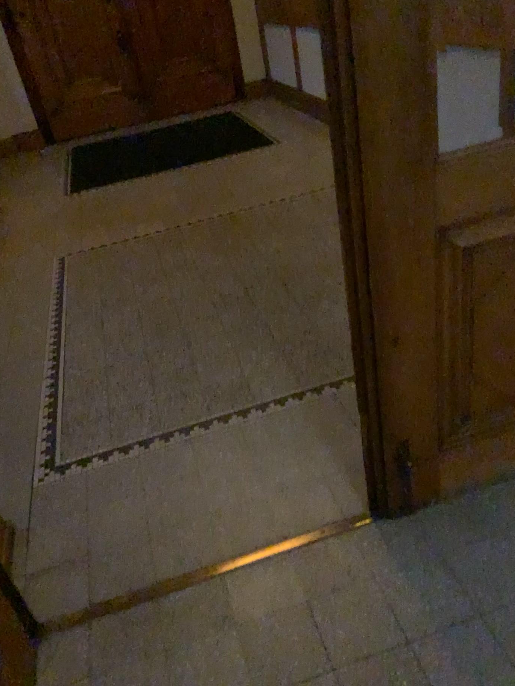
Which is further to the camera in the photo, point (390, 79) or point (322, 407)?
point (322, 407)

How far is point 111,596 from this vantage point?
69.4 inches

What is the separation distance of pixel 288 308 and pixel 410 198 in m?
1.72

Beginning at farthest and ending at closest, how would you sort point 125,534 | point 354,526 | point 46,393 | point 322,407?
point 46,393 → point 322,407 → point 125,534 → point 354,526

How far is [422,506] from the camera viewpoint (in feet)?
6.01

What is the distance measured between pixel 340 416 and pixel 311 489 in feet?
1.26

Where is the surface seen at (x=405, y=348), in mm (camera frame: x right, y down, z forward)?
(375, 13, 1524)

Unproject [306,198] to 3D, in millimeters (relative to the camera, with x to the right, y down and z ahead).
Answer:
(352, -1045, 4315)

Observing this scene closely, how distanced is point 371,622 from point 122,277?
268cm

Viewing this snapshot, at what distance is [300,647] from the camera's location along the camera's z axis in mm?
1532

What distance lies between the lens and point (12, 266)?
421 cm

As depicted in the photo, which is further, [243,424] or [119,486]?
[243,424]

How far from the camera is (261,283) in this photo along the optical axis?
10.9 feet

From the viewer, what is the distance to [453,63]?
369 cm

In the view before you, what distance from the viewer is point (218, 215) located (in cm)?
437

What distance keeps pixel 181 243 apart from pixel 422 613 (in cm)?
299

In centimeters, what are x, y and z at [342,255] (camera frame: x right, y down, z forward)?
(20, -21, 140)

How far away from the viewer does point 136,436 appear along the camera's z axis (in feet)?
7.79

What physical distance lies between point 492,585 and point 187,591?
2.76ft

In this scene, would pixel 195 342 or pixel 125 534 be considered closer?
pixel 125 534

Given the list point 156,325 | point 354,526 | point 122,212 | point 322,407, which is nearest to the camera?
point 354,526

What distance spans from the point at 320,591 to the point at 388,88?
129 centimetres

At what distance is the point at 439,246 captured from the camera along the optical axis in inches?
55.7
